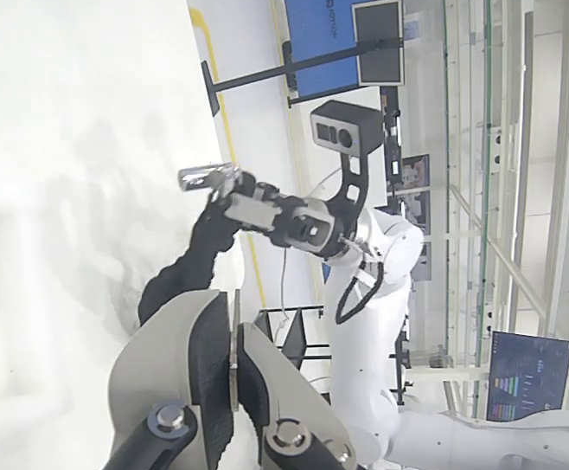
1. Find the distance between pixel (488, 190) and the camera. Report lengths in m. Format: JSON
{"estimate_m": 5.21}
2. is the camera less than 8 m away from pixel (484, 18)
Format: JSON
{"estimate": true}
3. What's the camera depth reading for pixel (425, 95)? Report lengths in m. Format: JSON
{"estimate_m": 5.05}
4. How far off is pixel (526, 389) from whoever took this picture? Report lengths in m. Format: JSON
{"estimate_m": 3.99}
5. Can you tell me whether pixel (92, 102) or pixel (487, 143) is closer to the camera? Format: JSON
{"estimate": "pixel (92, 102)"}
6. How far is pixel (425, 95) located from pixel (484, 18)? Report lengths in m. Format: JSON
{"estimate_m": 0.85}
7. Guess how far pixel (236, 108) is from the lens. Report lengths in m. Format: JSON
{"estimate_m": 3.18}
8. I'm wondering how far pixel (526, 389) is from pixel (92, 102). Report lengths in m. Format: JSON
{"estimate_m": 4.64}
